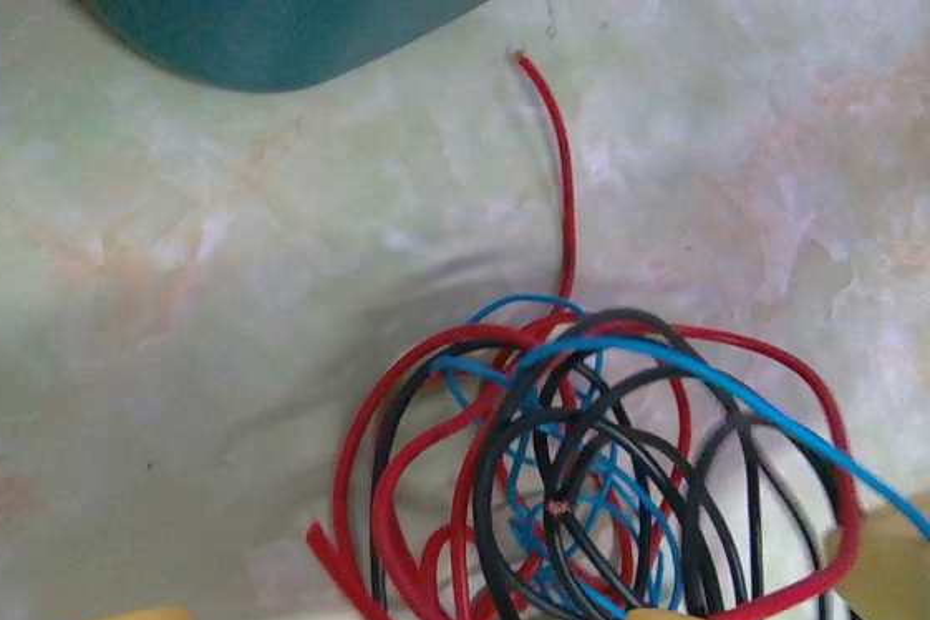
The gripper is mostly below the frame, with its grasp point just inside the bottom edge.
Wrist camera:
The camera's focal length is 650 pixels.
### For alignment with the teal bin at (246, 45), is a rightward move of the end effector required? Reply YES or NO.
NO

### Give the along-axis distance from the fingertip plane to the teal bin. Report lengths in millimetres.
Around 82 mm to go.

